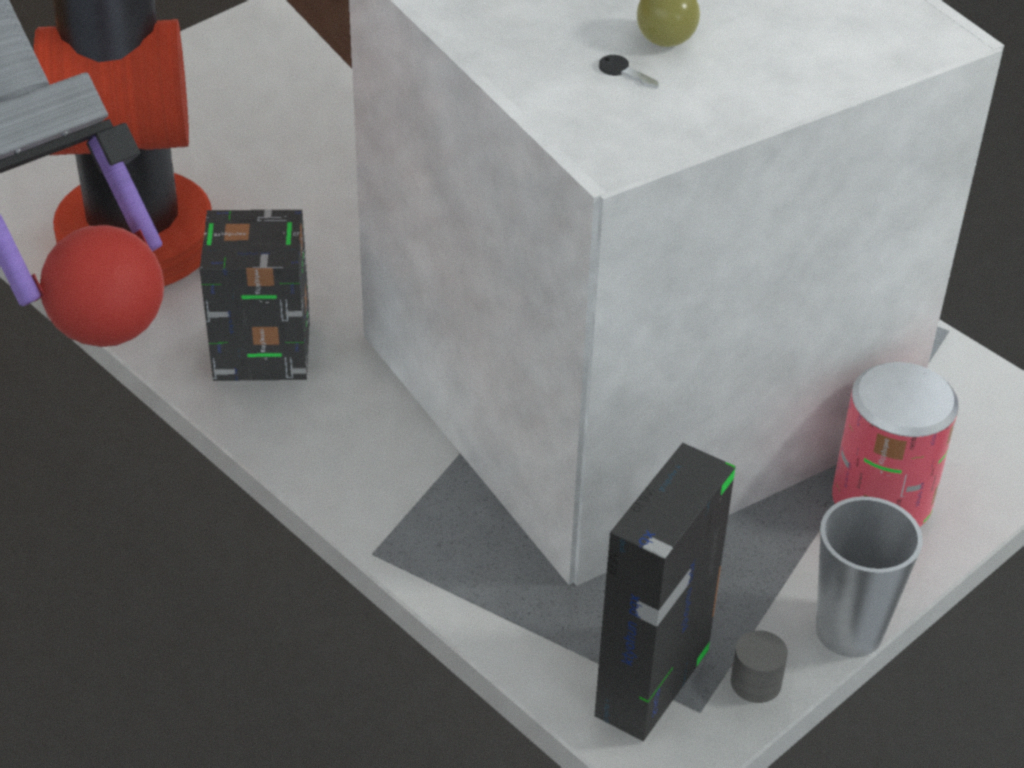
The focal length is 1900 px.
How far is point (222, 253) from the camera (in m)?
1.412
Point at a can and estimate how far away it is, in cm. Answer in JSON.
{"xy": [896, 437], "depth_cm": 130.1}
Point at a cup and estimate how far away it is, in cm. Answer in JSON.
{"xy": [859, 590], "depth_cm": 123.5}
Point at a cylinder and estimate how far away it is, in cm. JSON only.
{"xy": [759, 666], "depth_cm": 124.3}
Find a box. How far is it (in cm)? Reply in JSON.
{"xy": [662, 589], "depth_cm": 113.4}
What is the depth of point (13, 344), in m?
2.795
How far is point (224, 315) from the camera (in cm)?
143.0
